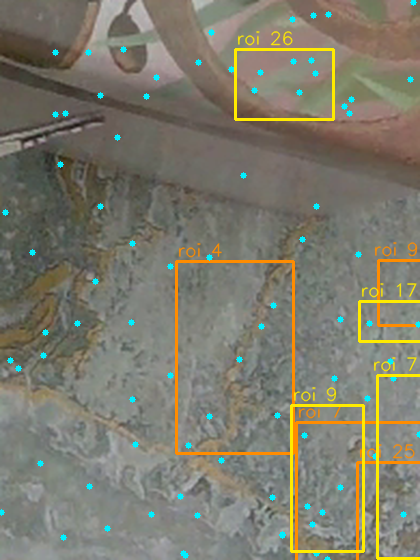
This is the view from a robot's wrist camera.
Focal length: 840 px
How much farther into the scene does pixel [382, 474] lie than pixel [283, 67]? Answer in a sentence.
Behind pixel [283, 67], at a greater camera distance, sits pixel [382, 474], by 3.5 in.
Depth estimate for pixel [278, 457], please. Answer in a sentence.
The scene depth at pixel [278, 457] is 7.0 in.
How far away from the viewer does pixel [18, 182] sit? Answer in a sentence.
Pixel [18, 182] lies at roughly 6.6 in from the camera.
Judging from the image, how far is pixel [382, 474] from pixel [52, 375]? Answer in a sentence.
A string stretched from pixel [382, 474] to pixel [52, 375] would measure 2.8 in.
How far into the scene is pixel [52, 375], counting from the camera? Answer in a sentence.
Pixel [52, 375] sits 6.7 in from the camera.
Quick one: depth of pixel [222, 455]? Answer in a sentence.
Pixel [222, 455] is at a depth of 6.9 in.
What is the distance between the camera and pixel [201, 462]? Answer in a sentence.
Pixel [201, 462] lies at roughly 6.9 in from the camera.
